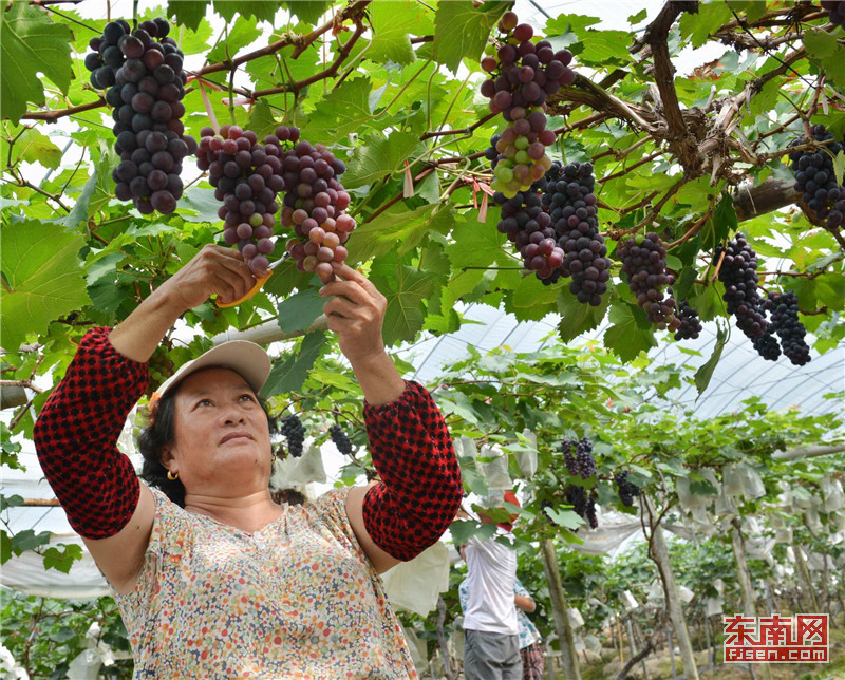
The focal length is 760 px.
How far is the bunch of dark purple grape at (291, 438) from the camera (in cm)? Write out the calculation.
Endpoints: (285, 417), (301, 455)
Actual size ≈ 30.5 cm
Size in the image = √((301 − 285)² + (455 − 417)²) = 41 px
Distance from the camera = focal length × actual size / size in the image = 760 × 30.5 / 41 = 565.4 cm
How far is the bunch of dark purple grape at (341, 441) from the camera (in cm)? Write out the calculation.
Endpoints: (331, 425), (350, 454)
Actual size ≈ 25.3 cm
Size in the image = √((350 − 331)² + (454 − 425)²) = 35 px
Distance from the camera = focal length × actual size / size in the image = 760 × 25.3 / 35 = 549.4 cm
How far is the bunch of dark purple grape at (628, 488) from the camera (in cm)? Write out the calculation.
Endpoints: (622, 470), (632, 506)
Actual size ≈ 39.2 cm
Size in the image = √((632 − 622)² + (506 − 470)²) = 37 px
Distance from the camera = focal length × actual size / size in the image = 760 × 39.2 / 37 = 805.2 cm
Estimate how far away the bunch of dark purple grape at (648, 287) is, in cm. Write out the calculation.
Endpoints: (646, 234), (671, 331)
Actual size ≈ 25.5 cm
Size in the image = √((671 − 646)² + (331 − 234)²) = 100 px
Distance from the camera = focal length × actual size / size in the image = 760 × 25.5 / 100 = 193.8 cm
